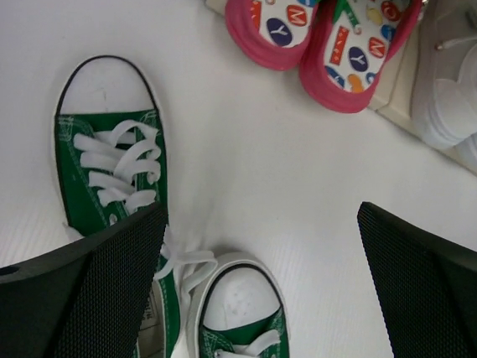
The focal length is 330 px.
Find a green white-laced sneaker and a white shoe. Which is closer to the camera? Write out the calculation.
Green white-laced sneaker: pixel (237, 330), depth ≈ 26.8 cm
White shoe: pixel (468, 51), depth ≈ 34.6 cm
Comparison: 26.8 < 34.6
Answer: green white-laced sneaker
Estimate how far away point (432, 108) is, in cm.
35.8
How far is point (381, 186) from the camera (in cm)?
39.0
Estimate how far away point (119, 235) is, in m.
0.10
